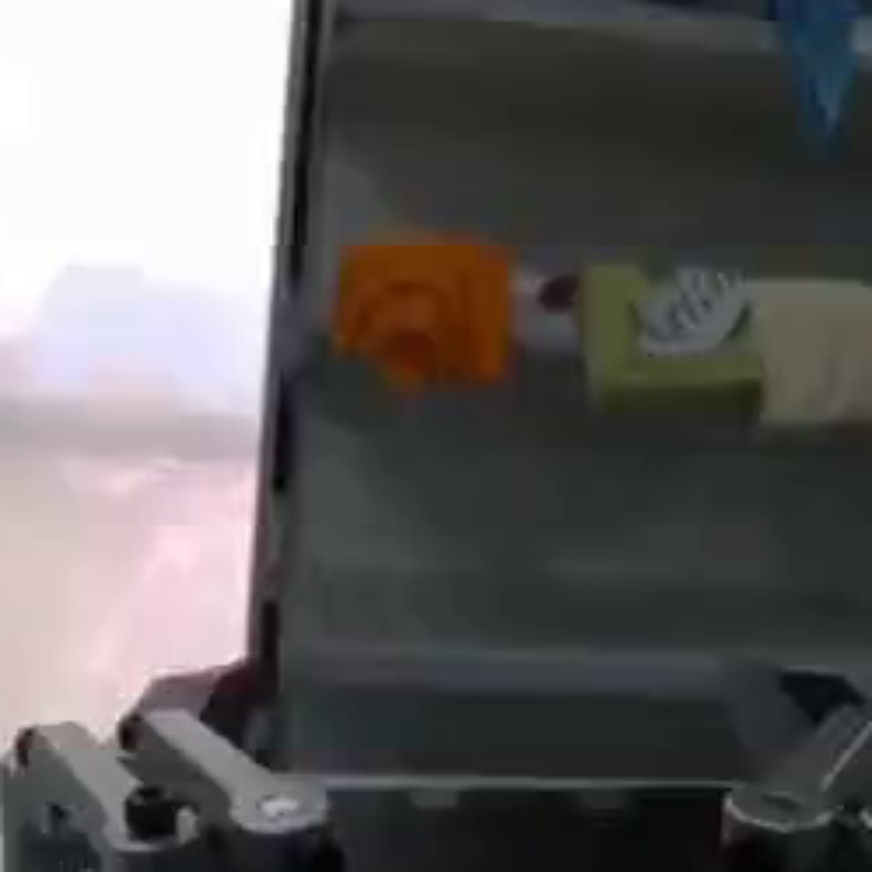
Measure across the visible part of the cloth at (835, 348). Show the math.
Actual span ≈ 15.4 cm
Endpoints: (835, 281), (835, 421)
Apparent span = 421 − 281 = 140 px
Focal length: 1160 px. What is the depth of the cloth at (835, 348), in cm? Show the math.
Depth = focal length × actual span / apparent span = 1160 × 15.4 / 140 = 127.6 cm
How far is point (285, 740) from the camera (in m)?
1.502
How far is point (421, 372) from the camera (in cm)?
118.3
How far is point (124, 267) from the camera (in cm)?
170.8
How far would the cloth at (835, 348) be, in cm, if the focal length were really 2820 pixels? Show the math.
Depth = focal length × actual span / apparent span = 2820 × 15.4 / 140 = 310.2 cm
